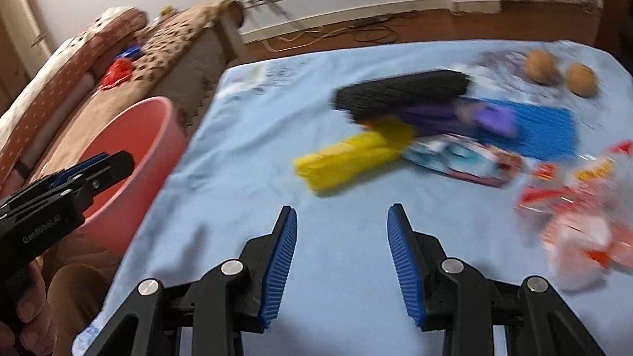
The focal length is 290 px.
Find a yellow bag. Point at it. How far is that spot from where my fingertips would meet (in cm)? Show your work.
Where the fingertips would meet: pixel (346, 220), depth ≈ 12.9 cm
Yellow bag: pixel (326, 168), depth ≈ 21.2 cm
Forward = object depth − fingertip depth = 21.2 − 12.9 = 8.3 cm
Right of the fingertips ≈ -1.4 cm
Down from the fingertips ≈ -1.6 cm
Total distance = √(forward² + right² + down²) = √(8.3² + (-1.4)² + (-1.6)²) = 8.6 cm
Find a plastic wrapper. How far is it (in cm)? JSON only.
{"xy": [574, 206], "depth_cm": 11.6}
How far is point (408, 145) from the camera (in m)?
0.212
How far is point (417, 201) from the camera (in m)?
0.200
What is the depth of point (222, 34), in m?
0.883
